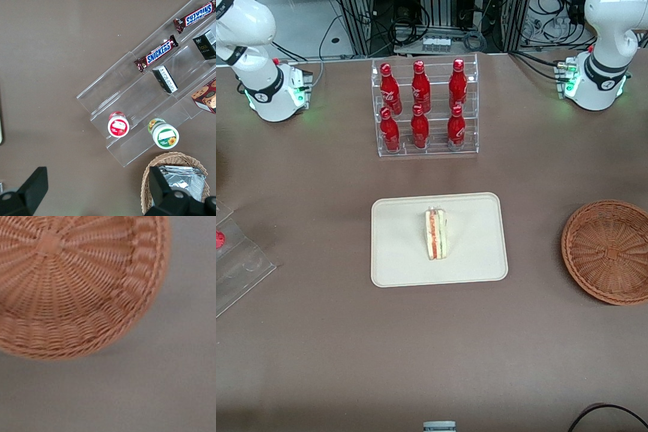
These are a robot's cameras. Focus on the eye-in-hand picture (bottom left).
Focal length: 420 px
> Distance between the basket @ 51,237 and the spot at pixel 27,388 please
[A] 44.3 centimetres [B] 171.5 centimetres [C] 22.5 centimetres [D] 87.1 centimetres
[C]
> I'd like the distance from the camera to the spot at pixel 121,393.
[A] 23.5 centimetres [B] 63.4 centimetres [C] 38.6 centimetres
[B]
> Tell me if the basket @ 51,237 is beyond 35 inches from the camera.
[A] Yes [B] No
[B]
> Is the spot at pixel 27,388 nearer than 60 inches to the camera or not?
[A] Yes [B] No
[A]
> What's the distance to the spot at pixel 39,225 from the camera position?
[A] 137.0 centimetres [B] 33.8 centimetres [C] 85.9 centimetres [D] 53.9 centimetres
[D]
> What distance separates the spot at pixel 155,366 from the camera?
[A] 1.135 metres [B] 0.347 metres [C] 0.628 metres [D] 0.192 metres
[C]
